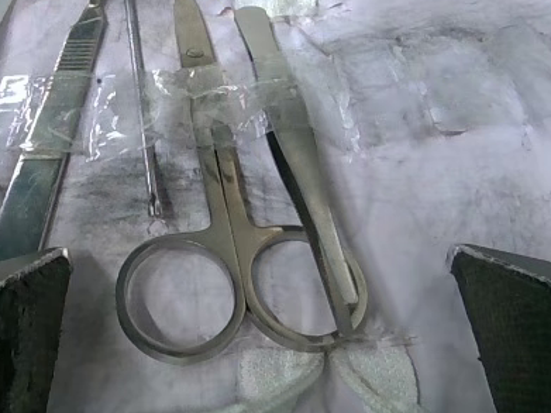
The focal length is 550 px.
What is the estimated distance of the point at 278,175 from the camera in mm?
116

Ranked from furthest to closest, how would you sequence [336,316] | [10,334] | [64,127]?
[64,127]
[336,316]
[10,334]

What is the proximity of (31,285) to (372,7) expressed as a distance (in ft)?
0.40

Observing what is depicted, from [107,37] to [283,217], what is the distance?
7.5cm

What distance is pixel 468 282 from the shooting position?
3.83 inches

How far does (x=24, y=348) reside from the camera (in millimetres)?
73

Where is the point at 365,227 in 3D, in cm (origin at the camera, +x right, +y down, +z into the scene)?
(1.7, 0.4, 11.0)

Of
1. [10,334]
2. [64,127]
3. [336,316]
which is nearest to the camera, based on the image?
[10,334]

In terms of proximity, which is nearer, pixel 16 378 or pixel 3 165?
pixel 16 378

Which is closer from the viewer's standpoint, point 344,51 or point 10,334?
point 10,334

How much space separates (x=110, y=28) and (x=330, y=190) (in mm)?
79

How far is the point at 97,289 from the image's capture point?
3.82 inches

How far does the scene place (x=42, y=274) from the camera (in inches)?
3.29

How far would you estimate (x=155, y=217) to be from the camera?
10.8cm

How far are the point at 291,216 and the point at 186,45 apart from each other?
0.200 ft

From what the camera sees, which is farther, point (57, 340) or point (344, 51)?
point (344, 51)

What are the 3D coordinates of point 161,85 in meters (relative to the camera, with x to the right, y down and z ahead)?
(-0.028, -0.029, 0.132)

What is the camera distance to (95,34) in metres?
0.14

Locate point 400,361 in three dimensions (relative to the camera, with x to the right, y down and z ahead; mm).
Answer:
(20, 25, 92)

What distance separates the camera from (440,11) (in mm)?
157

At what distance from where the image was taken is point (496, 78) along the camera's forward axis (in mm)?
138

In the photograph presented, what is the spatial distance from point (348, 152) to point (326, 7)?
0.06m

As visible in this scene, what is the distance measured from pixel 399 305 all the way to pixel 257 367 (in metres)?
0.03
